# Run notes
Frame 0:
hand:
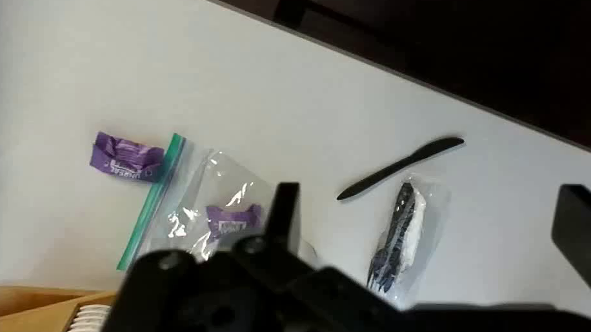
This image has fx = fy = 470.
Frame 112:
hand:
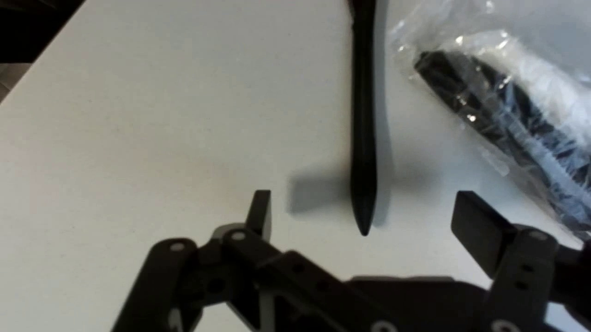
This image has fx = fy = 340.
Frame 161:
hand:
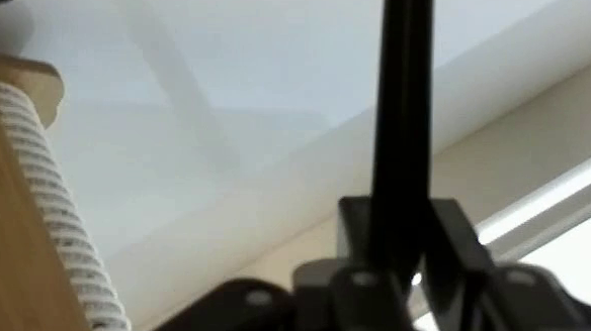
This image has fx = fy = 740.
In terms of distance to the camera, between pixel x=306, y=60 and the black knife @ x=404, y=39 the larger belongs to pixel x=306, y=60.
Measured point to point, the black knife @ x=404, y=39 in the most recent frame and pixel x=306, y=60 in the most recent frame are 48.3 cm apart.
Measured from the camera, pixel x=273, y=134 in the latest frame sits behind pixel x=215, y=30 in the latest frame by 18.2 cm.
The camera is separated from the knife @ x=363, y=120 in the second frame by 15.8 cm.
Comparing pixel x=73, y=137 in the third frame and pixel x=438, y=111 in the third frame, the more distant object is pixel x=438, y=111 in the third frame.
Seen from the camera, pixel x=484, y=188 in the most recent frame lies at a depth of 99.2 cm.
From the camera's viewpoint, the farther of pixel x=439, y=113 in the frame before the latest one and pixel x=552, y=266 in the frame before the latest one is pixel x=439, y=113 in the frame before the latest one.
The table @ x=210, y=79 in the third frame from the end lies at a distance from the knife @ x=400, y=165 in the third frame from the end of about 23.5 cm.
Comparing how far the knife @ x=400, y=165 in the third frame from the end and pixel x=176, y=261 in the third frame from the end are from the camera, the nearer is pixel x=176, y=261 in the third frame from the end.
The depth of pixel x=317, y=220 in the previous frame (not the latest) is 17.9 cm.
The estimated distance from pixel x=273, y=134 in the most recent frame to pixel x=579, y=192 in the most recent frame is 52.3 cm.
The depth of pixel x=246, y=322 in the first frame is 11.9 cm.
